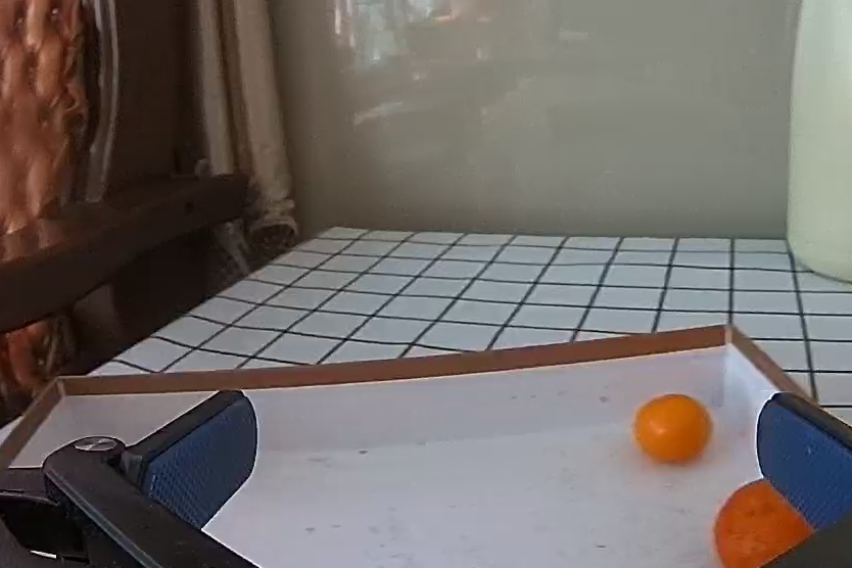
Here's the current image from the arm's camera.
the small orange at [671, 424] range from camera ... 12 inches.
